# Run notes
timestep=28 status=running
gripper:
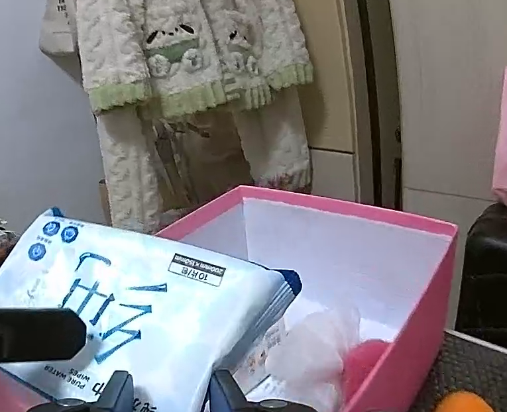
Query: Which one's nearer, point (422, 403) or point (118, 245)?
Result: point (118, 245)
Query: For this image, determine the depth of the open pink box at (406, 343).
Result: 10.2 inches
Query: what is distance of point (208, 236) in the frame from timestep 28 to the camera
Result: 16.8 inches
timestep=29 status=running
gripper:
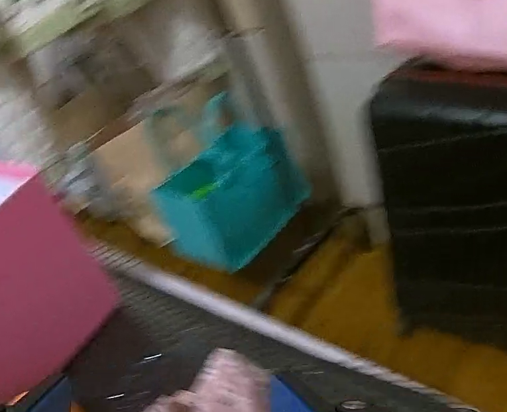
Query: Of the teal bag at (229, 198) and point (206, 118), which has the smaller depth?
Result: the teal bag at (229, 198)
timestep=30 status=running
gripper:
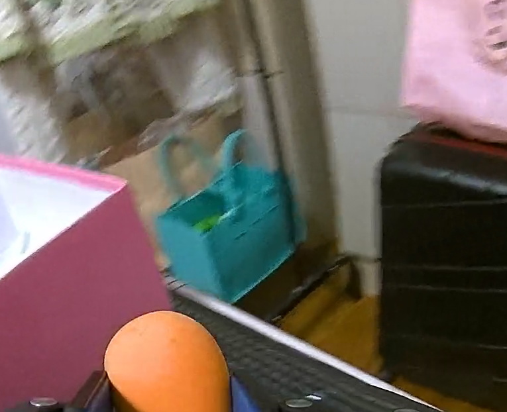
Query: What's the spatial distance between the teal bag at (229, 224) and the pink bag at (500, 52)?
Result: 24.4 inches
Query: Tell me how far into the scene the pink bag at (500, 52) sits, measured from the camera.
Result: 25.9 inches
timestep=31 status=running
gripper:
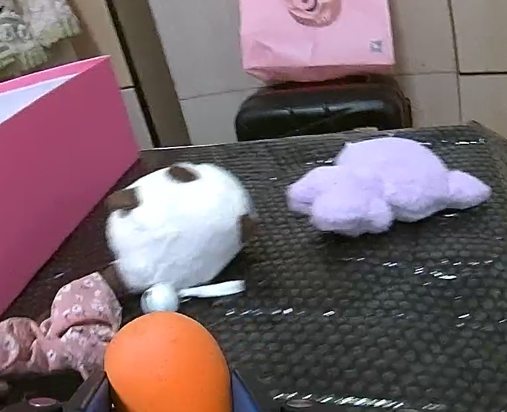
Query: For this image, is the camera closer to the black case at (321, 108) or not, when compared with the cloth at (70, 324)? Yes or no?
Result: no
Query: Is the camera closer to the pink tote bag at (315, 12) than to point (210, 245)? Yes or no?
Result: no
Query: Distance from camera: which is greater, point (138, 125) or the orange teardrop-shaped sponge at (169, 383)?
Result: point (138, 125)
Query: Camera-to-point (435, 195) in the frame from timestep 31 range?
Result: 11.2 inches
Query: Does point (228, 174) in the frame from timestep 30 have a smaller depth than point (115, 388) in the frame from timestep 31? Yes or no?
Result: no
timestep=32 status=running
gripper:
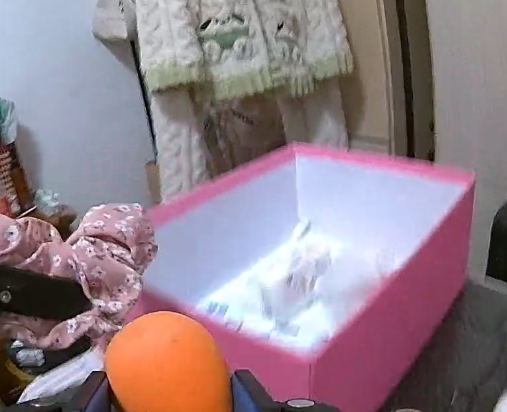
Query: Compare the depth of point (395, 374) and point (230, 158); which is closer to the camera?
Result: point (395, 374)
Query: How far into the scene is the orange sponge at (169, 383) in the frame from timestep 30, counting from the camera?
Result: 4.8 inches
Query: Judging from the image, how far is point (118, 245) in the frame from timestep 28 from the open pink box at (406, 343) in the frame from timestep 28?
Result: 6.6 inches
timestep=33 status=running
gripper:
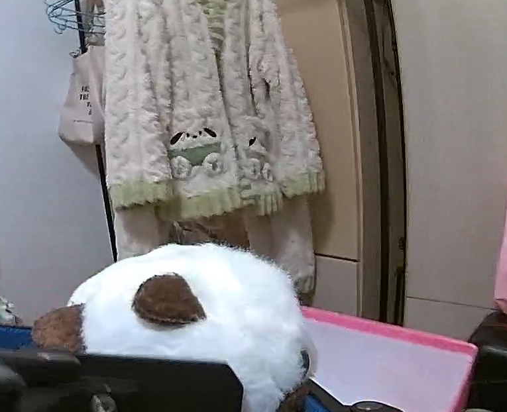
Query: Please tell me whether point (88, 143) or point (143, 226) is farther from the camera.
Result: point (88, 143)
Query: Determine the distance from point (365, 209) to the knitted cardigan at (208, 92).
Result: 21.1 inches
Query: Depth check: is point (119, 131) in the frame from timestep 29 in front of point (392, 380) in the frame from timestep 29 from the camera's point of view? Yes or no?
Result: no
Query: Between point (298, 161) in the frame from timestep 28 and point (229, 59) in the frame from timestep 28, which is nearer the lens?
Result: point (229, 59) in the frame from timestep 28
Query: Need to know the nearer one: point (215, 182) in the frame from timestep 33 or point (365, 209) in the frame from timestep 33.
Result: point (215, 182) in the frame from timestep 33
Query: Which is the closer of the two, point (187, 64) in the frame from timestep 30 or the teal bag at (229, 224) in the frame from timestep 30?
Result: the teal bag at (229, 224) in the frame from timestep 30
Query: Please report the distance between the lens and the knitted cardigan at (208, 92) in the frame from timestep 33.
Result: 42.1 inches
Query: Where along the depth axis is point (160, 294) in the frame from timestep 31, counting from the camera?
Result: 10.1 inches
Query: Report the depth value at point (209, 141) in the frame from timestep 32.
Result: 67.6 inches
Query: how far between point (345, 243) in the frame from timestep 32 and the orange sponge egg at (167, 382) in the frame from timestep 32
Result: 16.6 inches
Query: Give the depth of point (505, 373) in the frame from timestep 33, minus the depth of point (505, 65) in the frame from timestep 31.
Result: -7.8 inches
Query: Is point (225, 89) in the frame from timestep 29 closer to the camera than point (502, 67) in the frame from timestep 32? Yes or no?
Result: no
